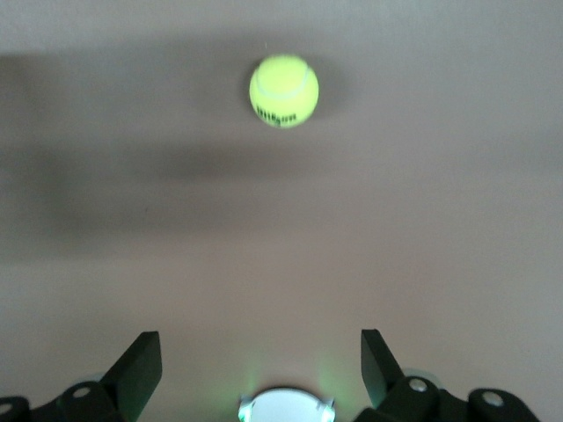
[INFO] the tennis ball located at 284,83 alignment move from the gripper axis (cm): 1.3 to the right, then 15.9 up
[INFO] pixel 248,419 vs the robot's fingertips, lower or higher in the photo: lower
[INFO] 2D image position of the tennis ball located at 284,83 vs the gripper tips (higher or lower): higher
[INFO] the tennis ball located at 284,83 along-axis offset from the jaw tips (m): 0.164
